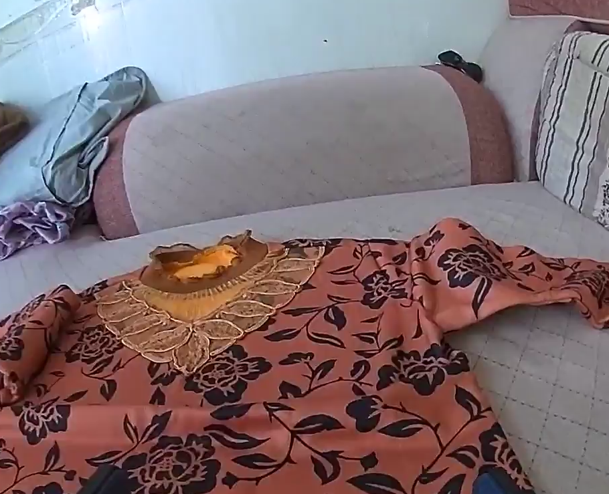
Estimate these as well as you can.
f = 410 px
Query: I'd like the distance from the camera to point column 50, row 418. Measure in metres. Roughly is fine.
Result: The camera's distance to point column 50, row 418 comes out to 0.28 m.
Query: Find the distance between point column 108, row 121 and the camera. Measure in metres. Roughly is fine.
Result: The range from the camera to point column 108, row 121 is 0.78 m.
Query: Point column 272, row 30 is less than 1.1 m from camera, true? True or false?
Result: true
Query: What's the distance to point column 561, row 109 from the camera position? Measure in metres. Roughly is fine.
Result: Along the camera's viewing axis, point column 561, row 109 is 0.58 m out.
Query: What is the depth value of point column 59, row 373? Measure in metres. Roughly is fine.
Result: Point column 59, row 373 appears at a camera distance of 0.36 m.
